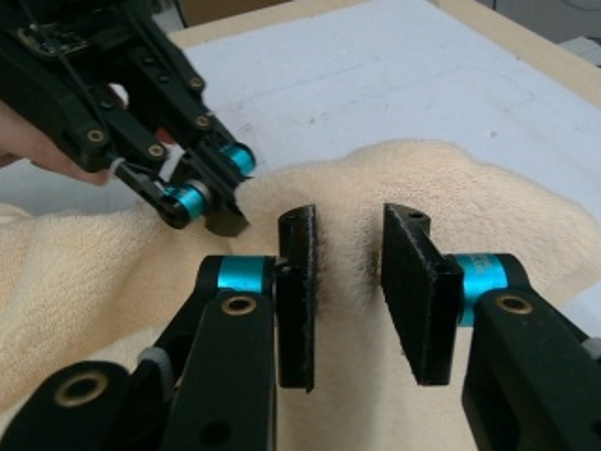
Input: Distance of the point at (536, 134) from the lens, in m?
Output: It's roughly 0.31 metres from the lens.
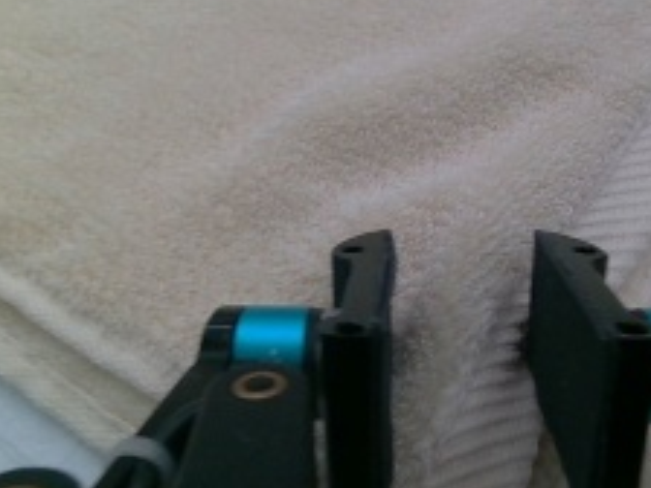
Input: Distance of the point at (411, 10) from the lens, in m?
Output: It's roughly 0.18 metres from the lens.
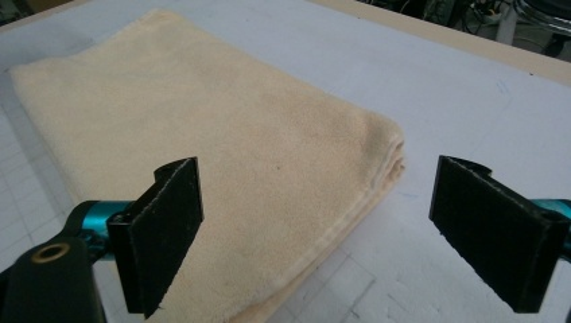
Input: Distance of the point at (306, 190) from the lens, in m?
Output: It's roughly 0.18 metres from the lens.
